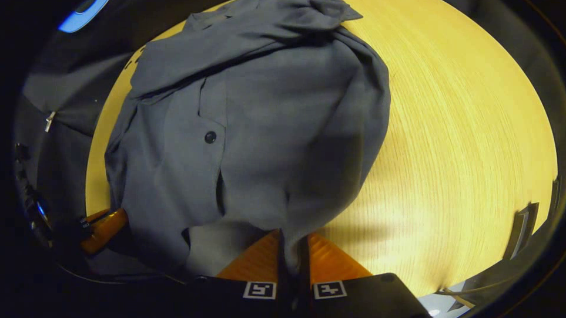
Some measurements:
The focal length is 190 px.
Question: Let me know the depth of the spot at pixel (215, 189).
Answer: 16.7 cm

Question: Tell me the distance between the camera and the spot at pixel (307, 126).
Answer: 16.6 cm

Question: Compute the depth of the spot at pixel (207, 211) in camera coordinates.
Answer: 16.7 cm

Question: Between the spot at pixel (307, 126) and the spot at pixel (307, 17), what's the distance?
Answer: 15.1 cm

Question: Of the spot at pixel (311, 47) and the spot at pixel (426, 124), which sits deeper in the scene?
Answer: The spot at pixel (311, 47)

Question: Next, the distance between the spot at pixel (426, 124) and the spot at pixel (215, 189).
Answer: 21.4 cm

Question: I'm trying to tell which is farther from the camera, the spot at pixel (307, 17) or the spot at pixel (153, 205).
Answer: The spot at pixel (153, 205)

